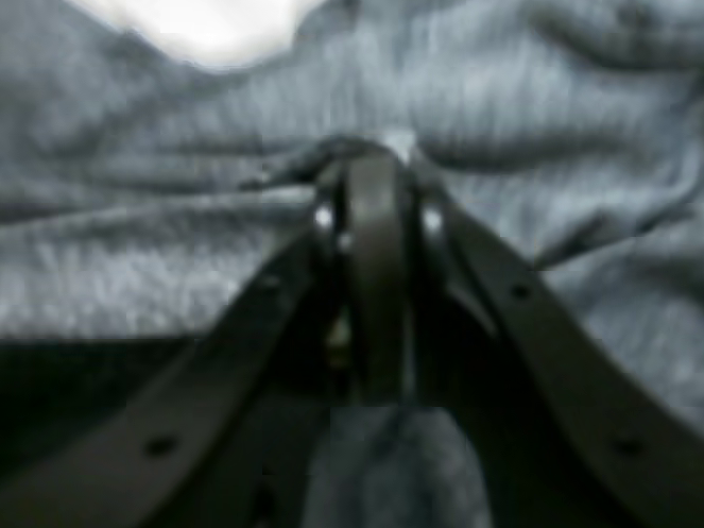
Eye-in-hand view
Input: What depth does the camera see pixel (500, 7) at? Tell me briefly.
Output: Around 10.2 inches.
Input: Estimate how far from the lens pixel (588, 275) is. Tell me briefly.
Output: Maybe 7.9 inches.
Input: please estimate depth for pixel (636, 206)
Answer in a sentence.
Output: It's about 8.5 inches away.
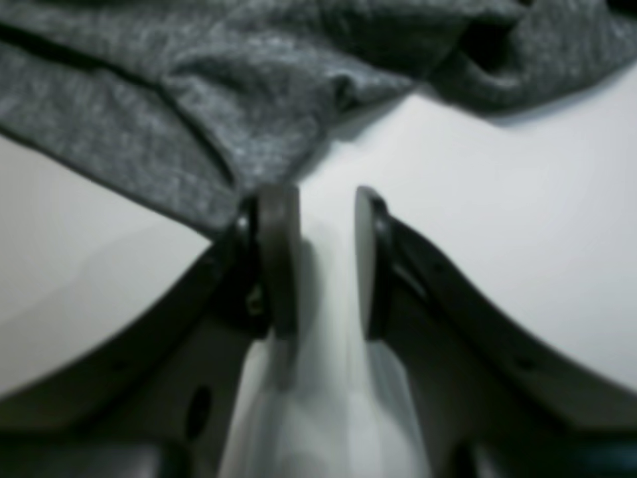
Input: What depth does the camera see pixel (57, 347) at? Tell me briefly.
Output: Around 4.7 inches.
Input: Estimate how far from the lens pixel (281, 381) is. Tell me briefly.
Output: Maybe 4.5 inches.
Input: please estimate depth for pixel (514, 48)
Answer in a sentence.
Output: It's about 5.2 inches away.
